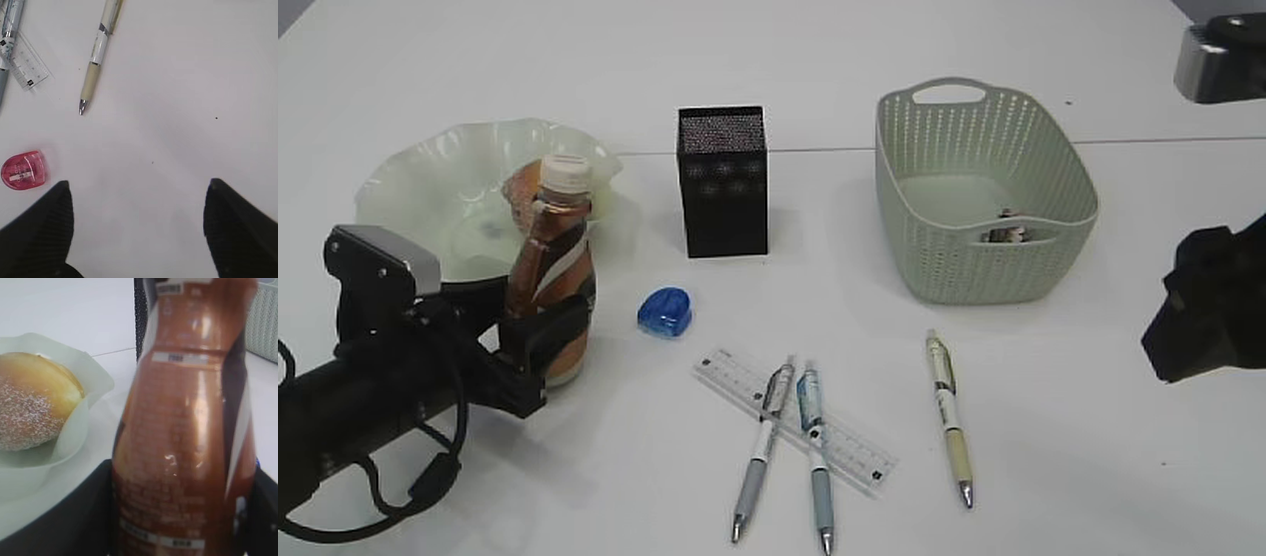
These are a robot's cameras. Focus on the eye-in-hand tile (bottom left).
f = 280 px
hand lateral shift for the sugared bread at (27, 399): Left by 3 in
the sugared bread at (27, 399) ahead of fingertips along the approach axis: 2 in
